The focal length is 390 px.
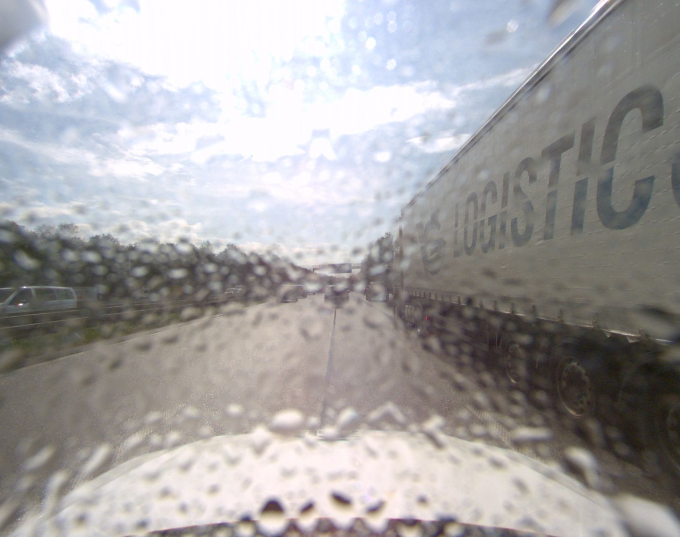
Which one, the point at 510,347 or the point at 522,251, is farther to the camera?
the point at 510,347

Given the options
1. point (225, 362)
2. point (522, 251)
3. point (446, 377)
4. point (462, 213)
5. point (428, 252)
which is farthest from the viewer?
point (428, 252)

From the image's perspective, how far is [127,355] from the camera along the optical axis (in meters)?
8.44

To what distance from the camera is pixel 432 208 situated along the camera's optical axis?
928 cm

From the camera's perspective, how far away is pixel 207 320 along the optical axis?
58.5ft

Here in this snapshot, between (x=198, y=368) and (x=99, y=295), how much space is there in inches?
626

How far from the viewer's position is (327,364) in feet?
24.5

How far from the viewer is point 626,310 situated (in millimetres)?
3258

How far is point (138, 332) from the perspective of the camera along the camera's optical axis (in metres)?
13.0

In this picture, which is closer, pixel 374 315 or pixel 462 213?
pixel 462 213

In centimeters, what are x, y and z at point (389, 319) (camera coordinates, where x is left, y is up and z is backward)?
(-217, -224, -1703)

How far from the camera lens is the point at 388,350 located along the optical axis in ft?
29.2

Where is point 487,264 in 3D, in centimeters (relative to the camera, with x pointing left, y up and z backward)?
(-222, 6, -597)

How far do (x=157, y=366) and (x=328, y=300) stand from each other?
1916 cm

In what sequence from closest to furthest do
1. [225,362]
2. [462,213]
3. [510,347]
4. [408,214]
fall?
1. [510,347]
2. [462,213]
3. [225,362]
4. [408,214]

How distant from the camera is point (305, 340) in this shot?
10528 millimetres

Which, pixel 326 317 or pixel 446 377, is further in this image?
pixel 326 317

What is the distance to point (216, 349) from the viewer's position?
916 centimetres

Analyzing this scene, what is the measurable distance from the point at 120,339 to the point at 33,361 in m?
3.36

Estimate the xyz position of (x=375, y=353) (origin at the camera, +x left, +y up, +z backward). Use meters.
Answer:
(-0.79, -1.88, -8.61)

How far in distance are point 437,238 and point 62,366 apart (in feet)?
26.8

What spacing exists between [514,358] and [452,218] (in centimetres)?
318

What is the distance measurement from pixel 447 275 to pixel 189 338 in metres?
7.68
